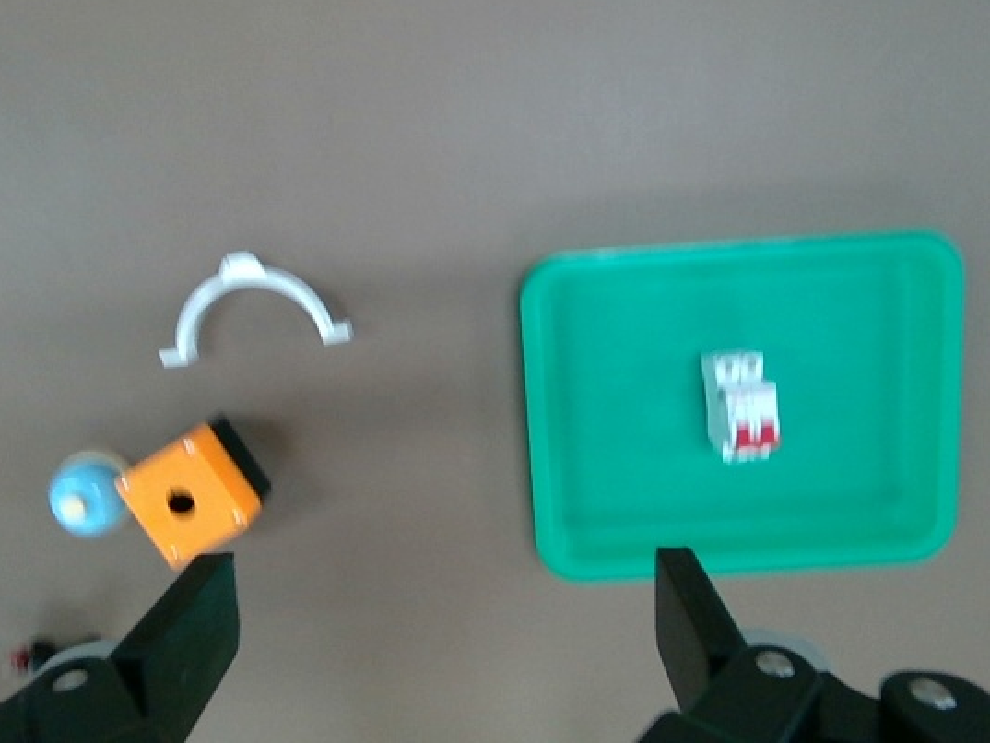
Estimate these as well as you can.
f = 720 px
**Is the green plastic tray's width under 0.46 m? Reply YES or NO.**
YES

